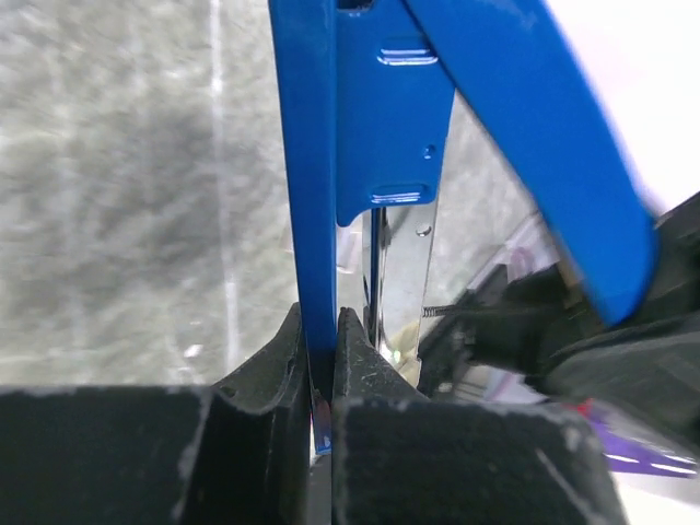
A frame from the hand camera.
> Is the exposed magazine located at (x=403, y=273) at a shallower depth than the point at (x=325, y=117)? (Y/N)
N.
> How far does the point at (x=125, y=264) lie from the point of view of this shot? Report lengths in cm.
20.3 centimetres.
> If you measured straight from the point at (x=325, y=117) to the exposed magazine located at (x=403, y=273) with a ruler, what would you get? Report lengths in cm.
5.8 centimetres.
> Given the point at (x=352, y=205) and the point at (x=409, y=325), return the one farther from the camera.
The point at (x=409, y=325).
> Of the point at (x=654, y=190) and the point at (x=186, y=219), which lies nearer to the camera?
The point at (x=186, y=219).
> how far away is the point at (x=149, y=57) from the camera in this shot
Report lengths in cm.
20.1 centimetres.
